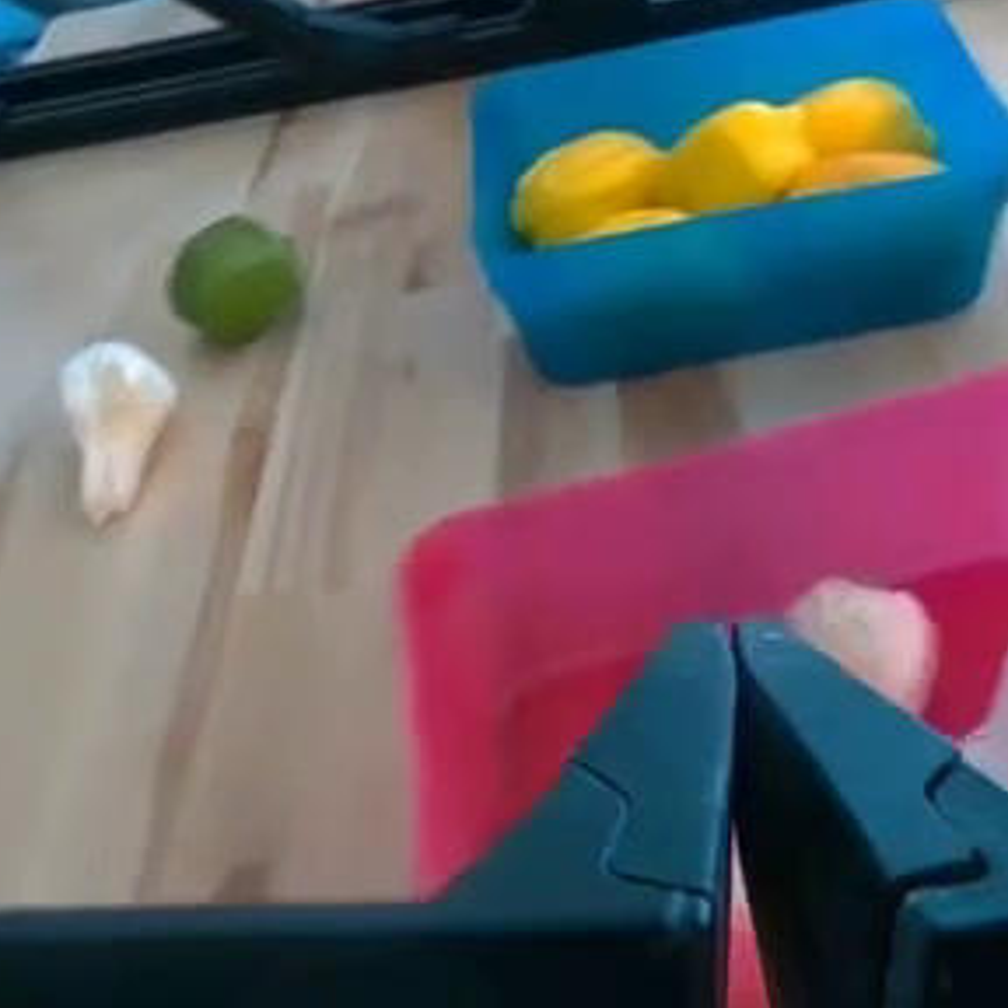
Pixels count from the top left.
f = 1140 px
[INFO] camera depth of the green fruit at (239, 274): 17.7 inches.
[INFO] the blue bin camera distance: 15.2 inches.
[INFO] length (the bulb at (113, 383)): 2.3 inches.
[INFO] the green fruit at (239, 274) breadth: 1.9 inches.
